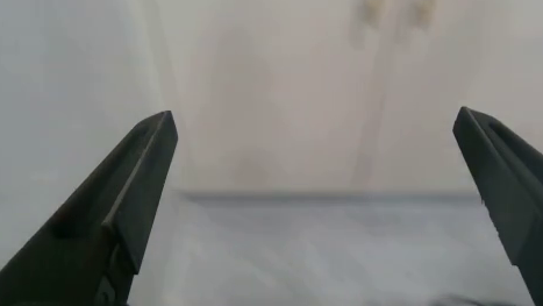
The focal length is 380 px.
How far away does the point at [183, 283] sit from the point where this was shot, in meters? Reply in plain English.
The camera is separated from the point at [183, 283] by 0.928 meters.
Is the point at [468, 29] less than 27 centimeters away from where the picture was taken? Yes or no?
no
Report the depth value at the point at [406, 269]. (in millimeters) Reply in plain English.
The point at [406, 269] appears at a camera distance of 948 millimeters.
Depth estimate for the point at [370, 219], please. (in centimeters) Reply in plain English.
The point at [370, 219] has a depth from the camera of 104.3 centimeters.
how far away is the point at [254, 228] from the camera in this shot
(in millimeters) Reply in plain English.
From the lens, the point at [254, 228] is about 1027 millimeters away.
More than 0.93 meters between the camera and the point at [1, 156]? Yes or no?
no
